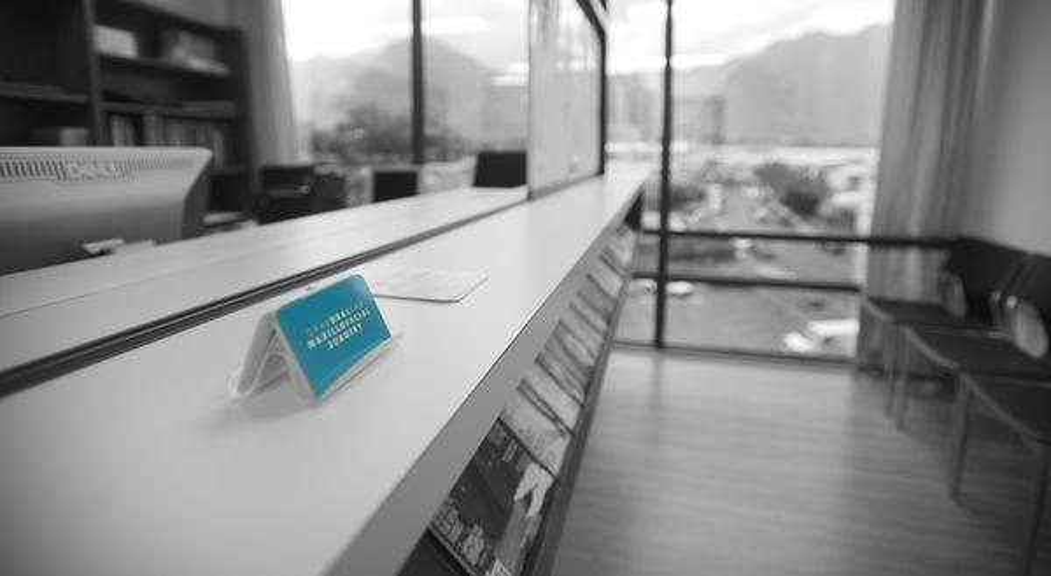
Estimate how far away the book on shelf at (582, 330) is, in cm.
193.0
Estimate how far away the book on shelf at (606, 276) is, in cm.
243.8
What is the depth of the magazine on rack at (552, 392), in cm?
143.5
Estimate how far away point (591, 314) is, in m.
2.064
